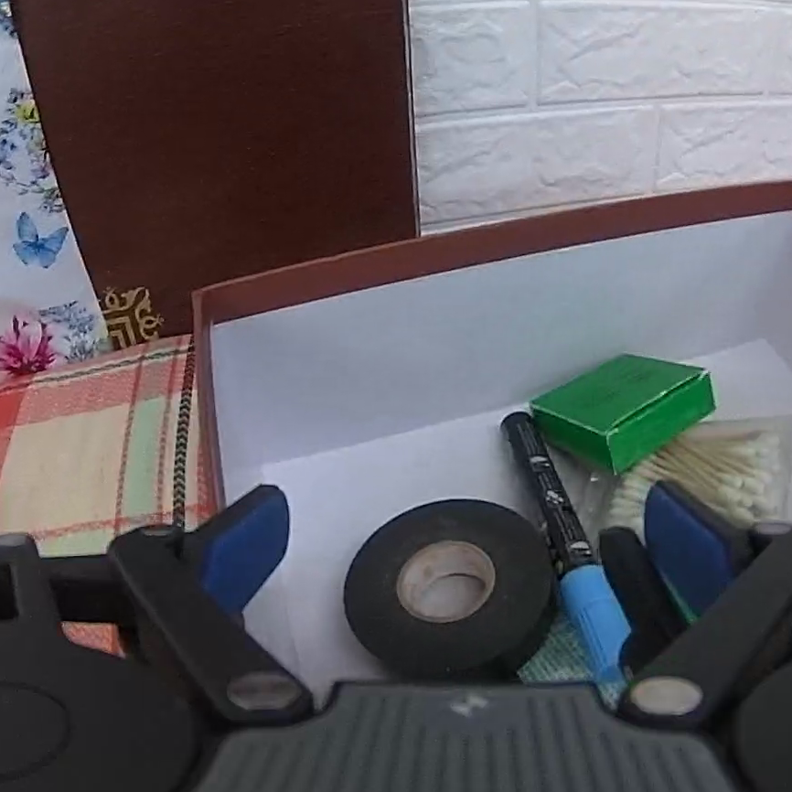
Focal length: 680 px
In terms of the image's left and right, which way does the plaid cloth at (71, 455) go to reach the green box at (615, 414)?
right
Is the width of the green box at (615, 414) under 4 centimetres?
no
